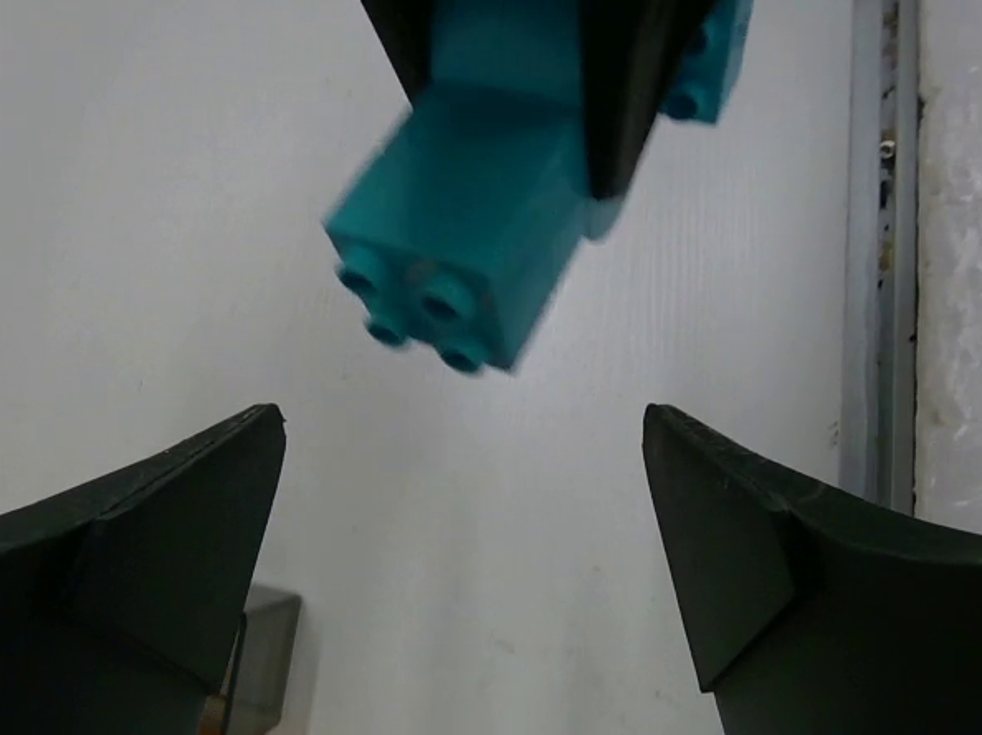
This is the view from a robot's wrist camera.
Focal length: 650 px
Compute the lateral displacement of the teal lego block seen at x=700, y=93 from the center of the fingertips. Roughly is fine. Don't use digits.
forty-nine millimetres right
Ignoring left-right and up-down, how far ahead of the fingers along the approach axis is the teal lego block seen at x=700, y=93? Roughly is fine. Don't use digits.
thirty-nine millimetres
